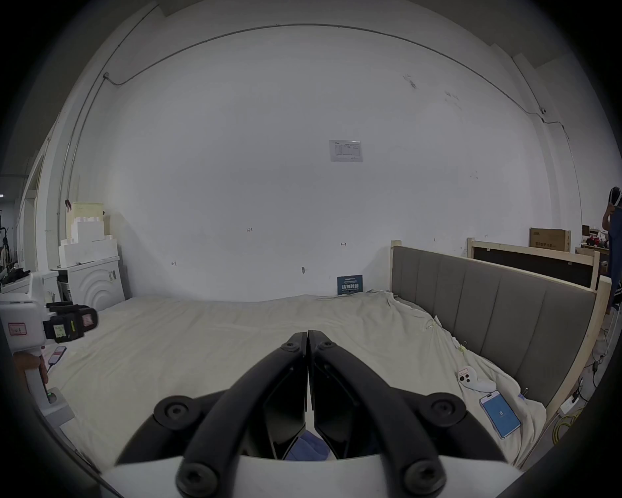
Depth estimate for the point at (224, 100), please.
About 106.2cm
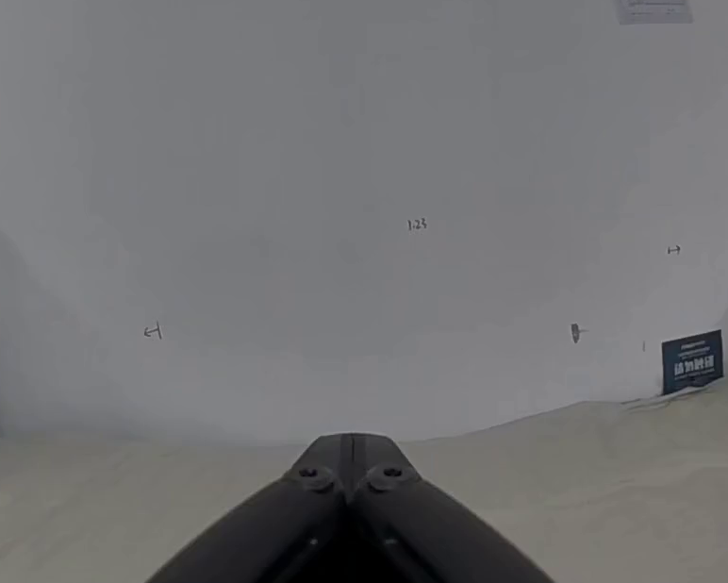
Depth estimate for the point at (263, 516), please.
About 8.4cm
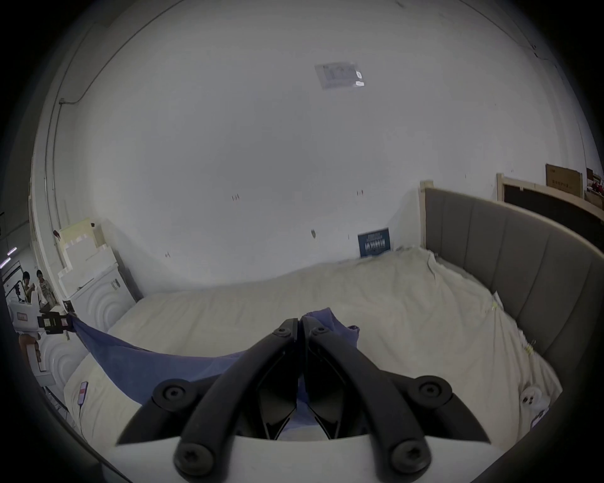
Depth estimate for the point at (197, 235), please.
About 92.6cm
